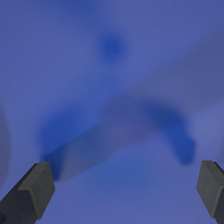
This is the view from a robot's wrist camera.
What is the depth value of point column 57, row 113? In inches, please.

Point column 57, row 113 sits about 3.8 in away.

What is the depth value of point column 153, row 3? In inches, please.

Point column 153, row 3 sits about 2.9 in away.

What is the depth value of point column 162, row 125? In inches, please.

Point column 162, row 125 sits about 3.9 in away.

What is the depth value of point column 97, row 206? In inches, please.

Point column 97, row 206 sits about 5.0 in away.

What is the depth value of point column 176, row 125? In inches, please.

Point column 176, row 125 sits about 3.9 in away.

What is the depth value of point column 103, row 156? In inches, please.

Point column 103, row 156 sits about 4.3 in away.

